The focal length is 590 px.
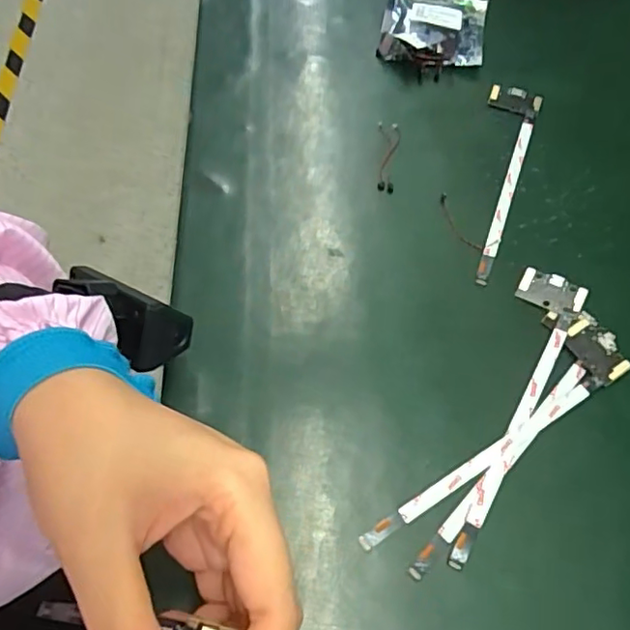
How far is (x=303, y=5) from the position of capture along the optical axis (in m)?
0.478

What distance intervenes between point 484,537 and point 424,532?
0.029 m

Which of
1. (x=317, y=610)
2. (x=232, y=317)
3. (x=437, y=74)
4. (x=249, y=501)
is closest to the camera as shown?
(x=249, y=501)

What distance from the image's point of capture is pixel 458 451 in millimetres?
297

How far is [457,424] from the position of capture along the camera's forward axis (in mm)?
306

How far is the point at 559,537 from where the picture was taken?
0.282 m

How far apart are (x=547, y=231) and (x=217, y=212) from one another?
21.1 centimetres

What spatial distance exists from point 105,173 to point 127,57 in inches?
16.28

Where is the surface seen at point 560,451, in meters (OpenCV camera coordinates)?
(0.126, 0.070, 0.301)

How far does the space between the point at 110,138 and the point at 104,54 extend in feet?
1.071

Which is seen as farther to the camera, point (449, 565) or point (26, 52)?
point (26, 52)

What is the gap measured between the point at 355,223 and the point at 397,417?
0.131 meters

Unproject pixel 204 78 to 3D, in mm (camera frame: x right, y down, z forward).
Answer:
(-81, -173, 431)

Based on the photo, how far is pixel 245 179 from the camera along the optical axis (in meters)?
0.381

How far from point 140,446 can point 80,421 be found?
22 millimetres

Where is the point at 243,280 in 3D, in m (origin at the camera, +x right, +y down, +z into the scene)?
(-0.041, -0.020, 0.344)

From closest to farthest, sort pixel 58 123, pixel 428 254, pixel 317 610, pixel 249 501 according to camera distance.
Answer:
1. pixel 249 501
2. pixel 317 610
3. pixel 428 254
4. pixel 58 123

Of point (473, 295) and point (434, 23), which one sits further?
point (434, 23)

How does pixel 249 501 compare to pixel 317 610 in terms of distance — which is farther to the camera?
pixel 317 610

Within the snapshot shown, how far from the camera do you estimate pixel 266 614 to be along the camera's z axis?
170 millimetres

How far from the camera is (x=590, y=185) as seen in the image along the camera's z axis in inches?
15.97

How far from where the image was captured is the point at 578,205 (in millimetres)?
397

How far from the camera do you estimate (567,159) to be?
413mm
